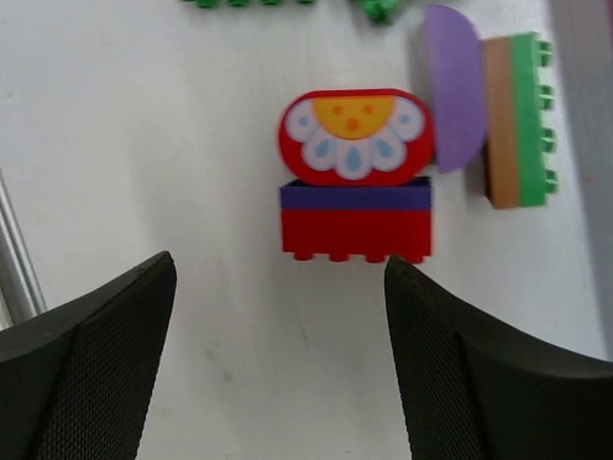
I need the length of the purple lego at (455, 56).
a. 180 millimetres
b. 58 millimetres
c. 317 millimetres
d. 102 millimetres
b
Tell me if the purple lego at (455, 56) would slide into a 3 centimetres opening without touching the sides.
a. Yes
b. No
a
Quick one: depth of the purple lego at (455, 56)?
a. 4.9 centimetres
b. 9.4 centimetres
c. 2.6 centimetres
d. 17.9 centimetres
d
